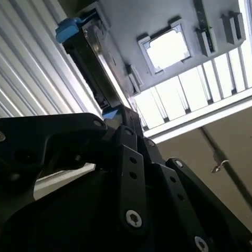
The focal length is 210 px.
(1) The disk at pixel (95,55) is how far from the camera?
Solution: 0.157 m.
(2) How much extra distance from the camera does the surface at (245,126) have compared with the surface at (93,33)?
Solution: 0.922 m.
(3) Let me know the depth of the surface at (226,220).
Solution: 0.082 m.
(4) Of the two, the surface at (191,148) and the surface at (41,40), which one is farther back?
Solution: The surface at (191,148).
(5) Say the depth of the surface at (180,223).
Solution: 0.069 m.
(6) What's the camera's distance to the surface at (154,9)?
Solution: 0.268 m.
